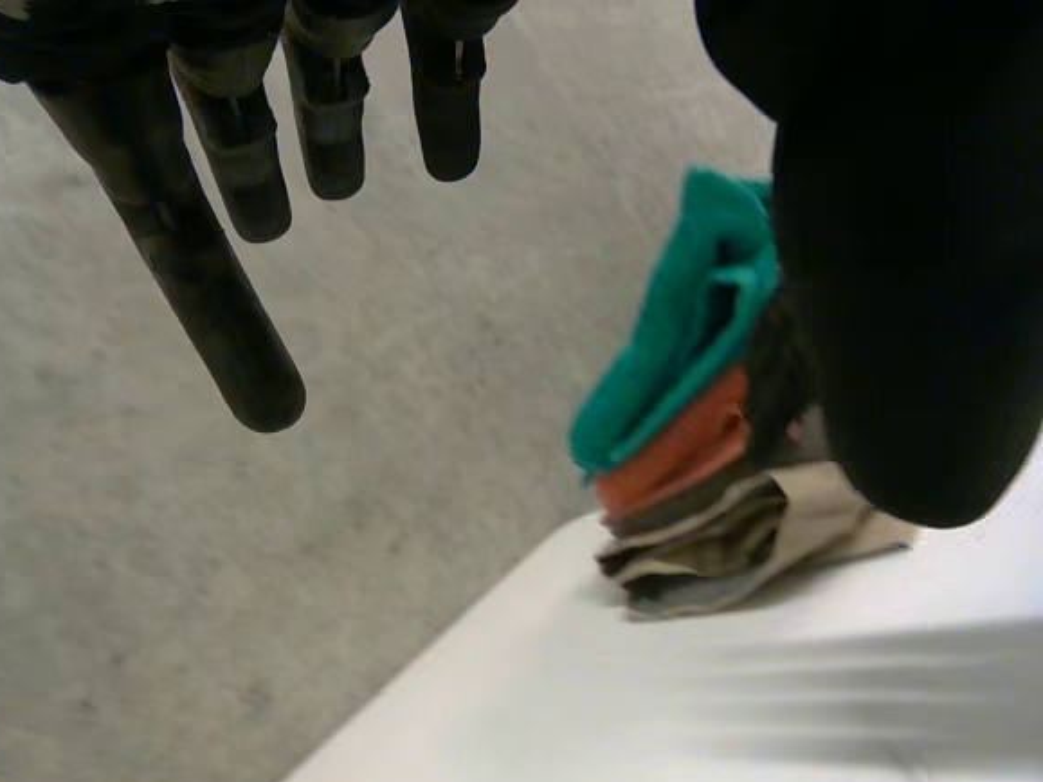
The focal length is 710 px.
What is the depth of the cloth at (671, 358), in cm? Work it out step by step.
Actual size ~ 19.0 cm
Edge pixels: (625, 459), (753, 181)
Apparent size = sqrt((753 - 625)**2 + (459 - 181)**2) = 306 px
Depth = focal length * actual size / apparent size = 710 * 19.0 / 306 = 44.1 cm
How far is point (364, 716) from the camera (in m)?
0.651
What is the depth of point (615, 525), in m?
0.544
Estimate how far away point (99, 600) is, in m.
0.567
